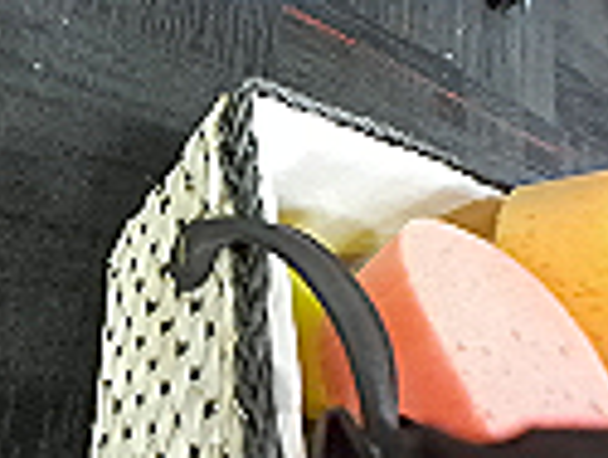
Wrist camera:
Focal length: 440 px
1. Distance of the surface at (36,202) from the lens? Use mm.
333 millimetres
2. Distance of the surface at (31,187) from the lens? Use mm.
333 millimetres
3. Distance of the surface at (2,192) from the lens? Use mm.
320 millimetres
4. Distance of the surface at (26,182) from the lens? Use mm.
332 millimetres
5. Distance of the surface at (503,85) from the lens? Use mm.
777 millimetres
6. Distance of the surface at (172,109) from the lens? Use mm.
413 millimetres
